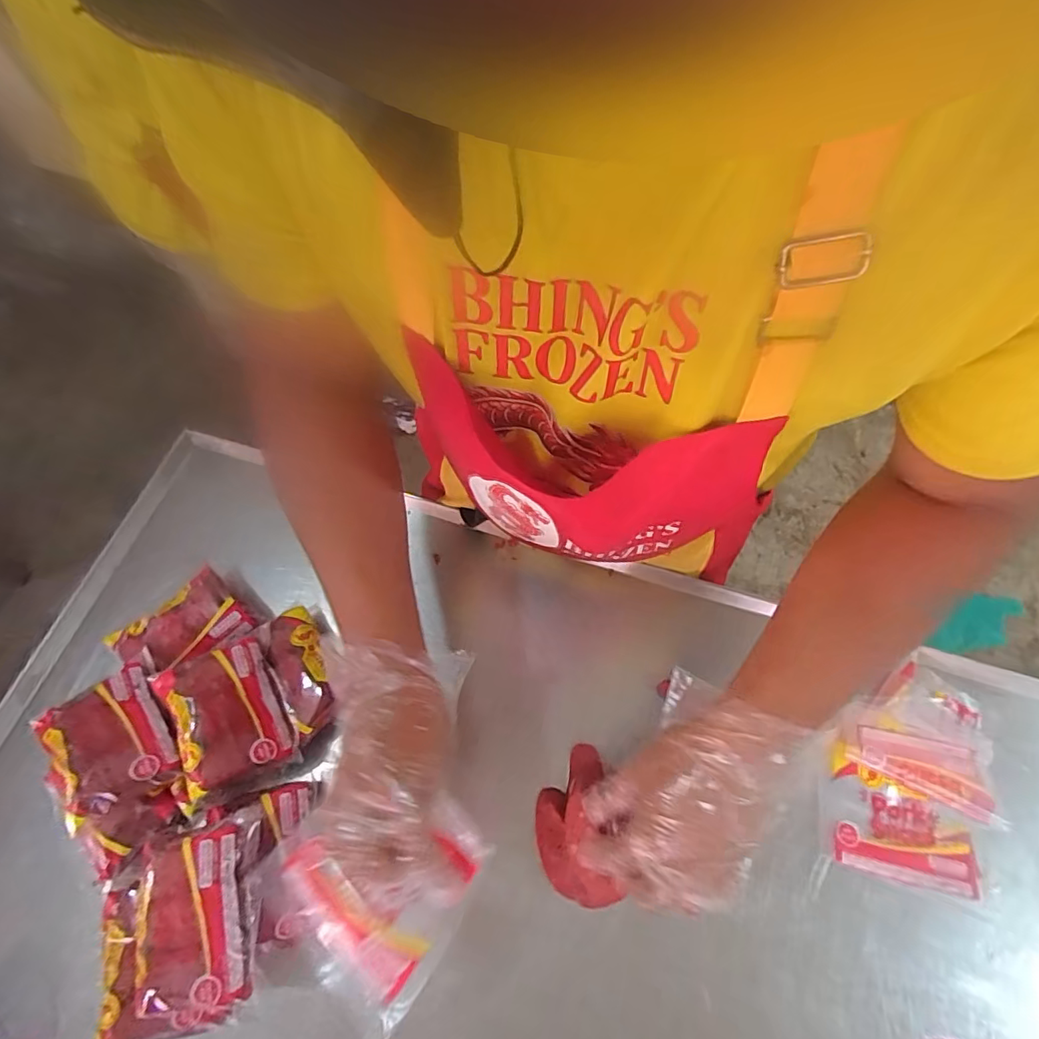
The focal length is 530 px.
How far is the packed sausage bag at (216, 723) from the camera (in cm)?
51.9
